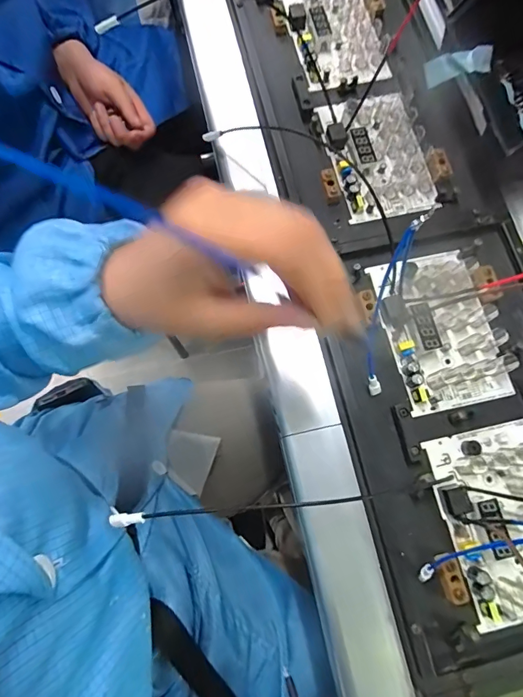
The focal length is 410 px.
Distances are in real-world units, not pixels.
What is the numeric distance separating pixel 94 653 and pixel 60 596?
43 millimetres

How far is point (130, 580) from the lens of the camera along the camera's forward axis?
290 mm

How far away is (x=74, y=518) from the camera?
0.255 metres

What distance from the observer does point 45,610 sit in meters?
0.207

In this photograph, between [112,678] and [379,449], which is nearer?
[112,678]

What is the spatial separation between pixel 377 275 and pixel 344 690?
12.73 inches

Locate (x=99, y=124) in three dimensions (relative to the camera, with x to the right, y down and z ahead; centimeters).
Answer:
(-22.7, -31.2, 56.8)

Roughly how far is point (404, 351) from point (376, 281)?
7.1cm

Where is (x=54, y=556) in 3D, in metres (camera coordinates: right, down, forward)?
(-0.114, 0.114, 0.223)

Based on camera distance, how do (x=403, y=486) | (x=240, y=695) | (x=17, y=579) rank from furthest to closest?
(x=240, y=695)
(x=403, y=486)
(x=17, y=579)

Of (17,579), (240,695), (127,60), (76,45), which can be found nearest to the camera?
(17,579)

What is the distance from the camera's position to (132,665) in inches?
9.92

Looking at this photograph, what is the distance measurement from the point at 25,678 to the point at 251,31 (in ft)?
1.865

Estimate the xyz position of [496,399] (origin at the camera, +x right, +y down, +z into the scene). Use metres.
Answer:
(0.196, 0.042, 0.339)

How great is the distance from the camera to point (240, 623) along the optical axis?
17.90 inches

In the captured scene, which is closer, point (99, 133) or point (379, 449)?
point (379, 449)

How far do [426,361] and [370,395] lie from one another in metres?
0.058

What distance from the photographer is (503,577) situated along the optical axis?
302 mm

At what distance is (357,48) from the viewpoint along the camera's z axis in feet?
1.422

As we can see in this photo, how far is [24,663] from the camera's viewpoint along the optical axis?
19.1cm

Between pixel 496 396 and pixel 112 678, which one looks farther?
pixel 496 396

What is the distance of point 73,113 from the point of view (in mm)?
567

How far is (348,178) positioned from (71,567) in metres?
0.371
